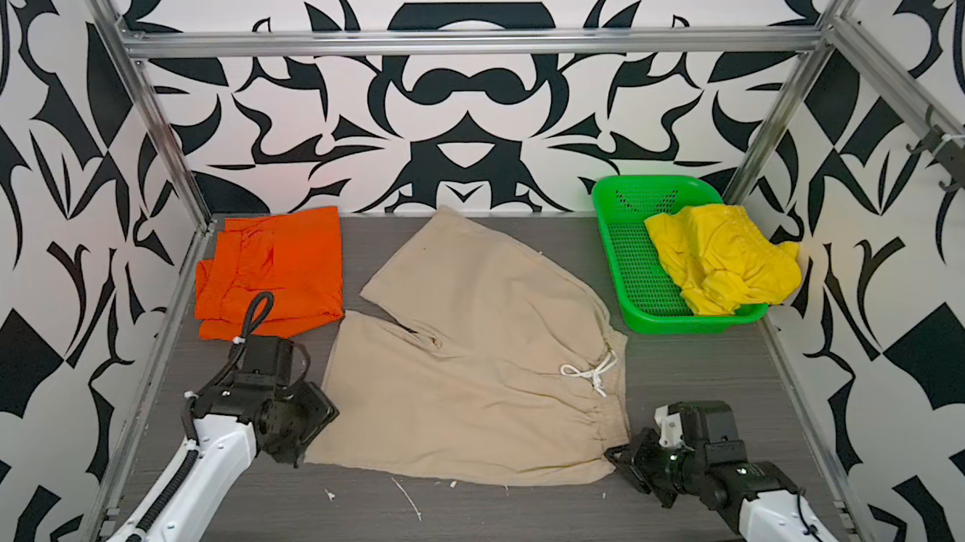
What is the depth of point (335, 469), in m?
0.881
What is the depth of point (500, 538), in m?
0.812
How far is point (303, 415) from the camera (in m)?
0.751
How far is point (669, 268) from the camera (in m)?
1.123
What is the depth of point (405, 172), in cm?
119.5
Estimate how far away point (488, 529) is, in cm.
82.1
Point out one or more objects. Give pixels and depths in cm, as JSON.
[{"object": "yellow shorts", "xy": [722, 263], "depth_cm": 100.5}]
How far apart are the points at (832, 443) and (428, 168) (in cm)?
91.0
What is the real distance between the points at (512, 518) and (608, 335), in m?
0.374
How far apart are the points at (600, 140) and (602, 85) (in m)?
0.130
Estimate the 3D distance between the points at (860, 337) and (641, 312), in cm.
33.5
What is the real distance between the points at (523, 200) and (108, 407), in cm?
91.4
